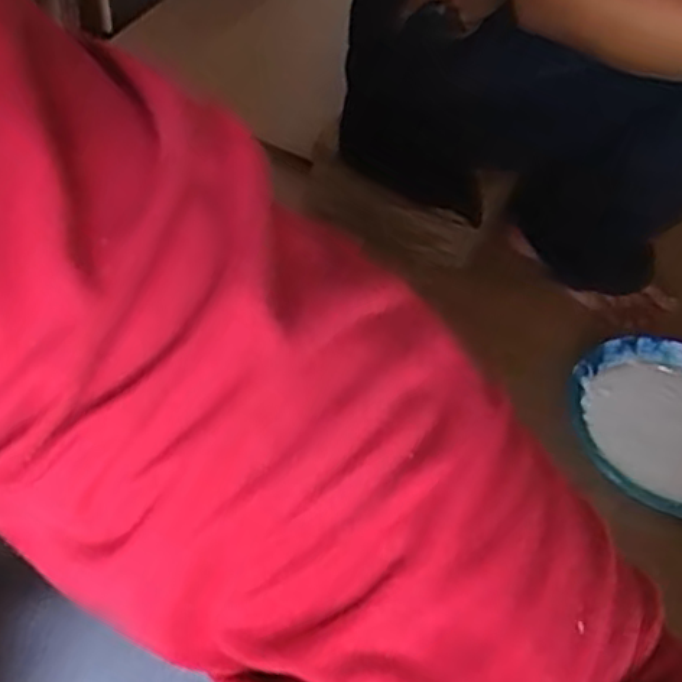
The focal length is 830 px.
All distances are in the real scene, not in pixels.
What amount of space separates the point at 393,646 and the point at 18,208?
120mm

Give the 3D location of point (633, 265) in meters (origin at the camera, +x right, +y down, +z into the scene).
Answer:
(0.323, -0.082, 0.945)

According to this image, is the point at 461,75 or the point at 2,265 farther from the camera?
the point at 461,75

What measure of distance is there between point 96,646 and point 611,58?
2.133 feet

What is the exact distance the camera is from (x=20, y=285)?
0.158 metres

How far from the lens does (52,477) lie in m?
0.175

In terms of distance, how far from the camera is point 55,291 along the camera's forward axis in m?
0.157

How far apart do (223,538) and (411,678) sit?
52mm

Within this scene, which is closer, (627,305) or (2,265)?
(2,265)

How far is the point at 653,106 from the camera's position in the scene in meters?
0.736

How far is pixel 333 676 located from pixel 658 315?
34.95 inches

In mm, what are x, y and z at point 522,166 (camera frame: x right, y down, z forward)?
(192, -184, 909)

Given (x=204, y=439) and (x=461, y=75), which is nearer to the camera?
(x=204, y=439)

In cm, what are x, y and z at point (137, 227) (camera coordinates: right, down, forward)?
(-4.1, -2.3, 16.7)

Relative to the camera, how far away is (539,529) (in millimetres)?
187

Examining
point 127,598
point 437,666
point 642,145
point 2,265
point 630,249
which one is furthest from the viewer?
point 630,249

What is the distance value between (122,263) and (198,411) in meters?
0.033

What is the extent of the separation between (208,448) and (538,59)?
677 mm

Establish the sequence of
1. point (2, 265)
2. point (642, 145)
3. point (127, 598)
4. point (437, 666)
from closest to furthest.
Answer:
1. point (2, 265)
2. point (437, 666)
3. point (127, 598)
4. point (642, 145)

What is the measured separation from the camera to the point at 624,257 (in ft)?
3.107

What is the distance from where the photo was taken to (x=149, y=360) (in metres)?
0.165

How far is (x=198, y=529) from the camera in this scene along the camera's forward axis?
18.4 cm

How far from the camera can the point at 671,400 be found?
2.785ft
